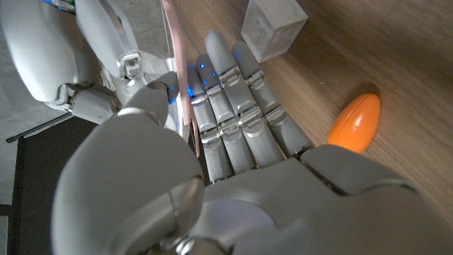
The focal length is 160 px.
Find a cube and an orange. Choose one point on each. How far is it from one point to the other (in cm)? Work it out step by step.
Cube: at (272, 28), depth ≈ 18.3 cm
Orange: at (354, 122), depth ≈ 16.3 cm
Difference in the image plane ≈ 12.8 cm
Depth difference = 18.3 − 16.3 = 2.0 cm
Total distance = √(difference in the image plane² + depth difference²) = √(12.8² + 2.0²) = 13.0 cm
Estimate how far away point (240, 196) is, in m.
0.06
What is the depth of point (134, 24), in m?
0.76
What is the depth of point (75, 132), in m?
0.78
